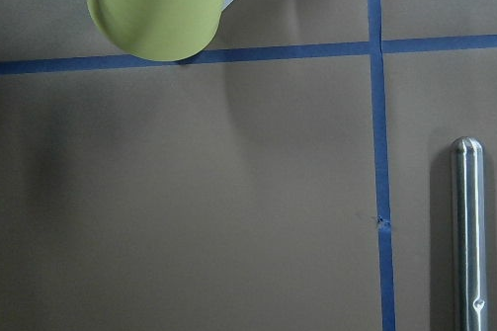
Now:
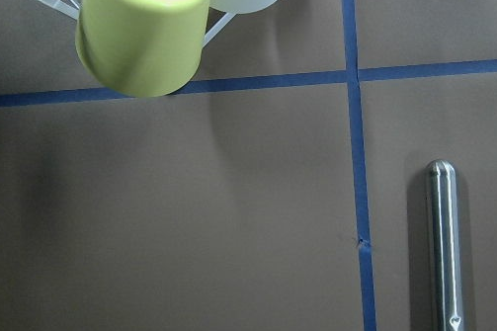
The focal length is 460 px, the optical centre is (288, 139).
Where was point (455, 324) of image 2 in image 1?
[479, 308]
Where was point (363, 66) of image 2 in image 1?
[387, 37]
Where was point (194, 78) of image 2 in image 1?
[209, 46]
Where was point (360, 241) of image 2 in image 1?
[379, 221]
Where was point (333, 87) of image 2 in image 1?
[355, 59]
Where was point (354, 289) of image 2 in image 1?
[372, 270]
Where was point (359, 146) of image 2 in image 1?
[381, 122]
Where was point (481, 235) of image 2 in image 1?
out of view
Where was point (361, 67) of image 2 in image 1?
[384, 38]
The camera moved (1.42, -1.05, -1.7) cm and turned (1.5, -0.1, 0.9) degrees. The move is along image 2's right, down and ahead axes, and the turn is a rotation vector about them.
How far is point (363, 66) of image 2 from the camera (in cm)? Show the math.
Match in image 1: (387, 37)
Lens distortion: small
Without the rotation = (387, 37) rotated by (-1.5, 0.1, -0.9) degrees = (386, 48)
Parallax in x = 386 − 363 = 23 px
Pixels from centre = 386 − 288 = 98 px
Depth = (focal length × move right − pixels from centre × move ahead) ÷ parallax = (460 × 1.42 − 98 × (-1.7)) ÷ 23 = (653.2 − (-166.6)) ÷ 23 = 819.8 ÷ 23 = 35.6 cm
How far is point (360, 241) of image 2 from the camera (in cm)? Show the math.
Match in image 1: (379, 221)
Lens distortion: small
Without the rotation = (379, 221) rotated by (-1.5, 0.1, -0.9) degrees = (382, 232)
Parallax in x = 382 − 360 = 22 px
Pixels from centre = 382 − 288 = 94 px
Depth = (focal length × move right − pixels from centre × move ahead) ÷ parallax = (460 × 1.42 − 94 × (-1.7)) ÷ 22 = (653.2 − (-159.8)) ÷ 22 = 813 ÷ 22 = 37.0 cm
